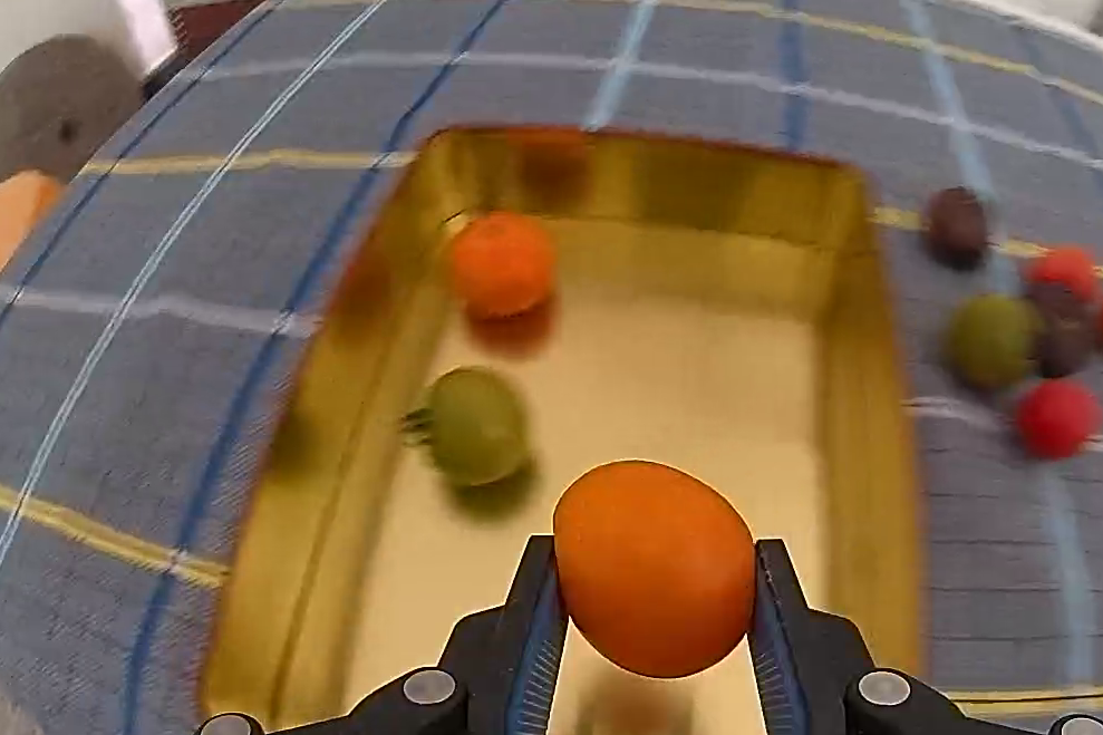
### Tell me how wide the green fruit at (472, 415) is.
4 cm

